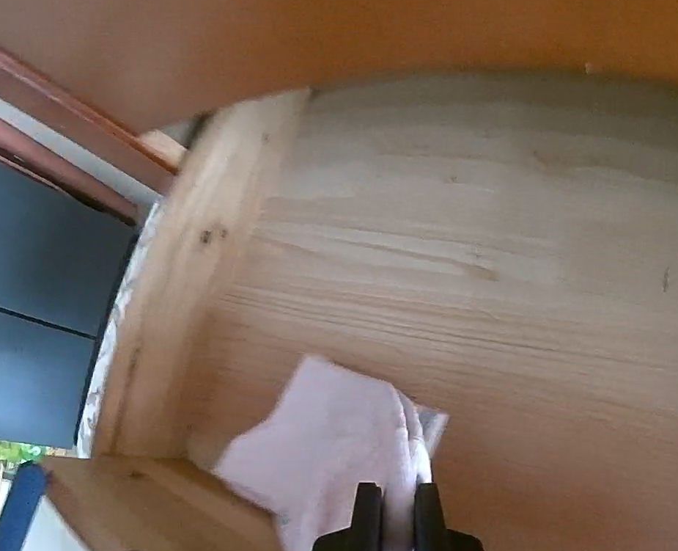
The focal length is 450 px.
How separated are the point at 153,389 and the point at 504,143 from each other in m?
0.258

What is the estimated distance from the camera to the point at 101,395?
0.238m

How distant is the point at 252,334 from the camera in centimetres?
27.6

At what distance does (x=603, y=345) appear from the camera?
169mm

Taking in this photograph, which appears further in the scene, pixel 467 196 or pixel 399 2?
pixel 467 196

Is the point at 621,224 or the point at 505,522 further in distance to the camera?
the point at 621,224

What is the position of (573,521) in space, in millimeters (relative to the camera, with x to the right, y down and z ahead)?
(96, 97, 146)

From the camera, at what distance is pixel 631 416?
0.151 meters

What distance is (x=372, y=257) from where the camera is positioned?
9.87 inches

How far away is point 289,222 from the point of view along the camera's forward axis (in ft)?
0.973

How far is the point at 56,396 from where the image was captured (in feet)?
4.221

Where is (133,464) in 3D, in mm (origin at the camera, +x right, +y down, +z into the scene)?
(-127, 105, 234)

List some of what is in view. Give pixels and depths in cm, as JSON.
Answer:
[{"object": "pink underwear", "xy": [330, 447], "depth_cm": 19.3}]

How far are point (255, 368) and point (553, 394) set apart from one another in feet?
0.559

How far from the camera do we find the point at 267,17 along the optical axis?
12.5cm

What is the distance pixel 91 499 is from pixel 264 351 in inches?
5.21

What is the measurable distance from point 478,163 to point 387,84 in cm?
10.5

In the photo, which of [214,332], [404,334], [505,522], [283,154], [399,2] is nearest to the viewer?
[399,2]
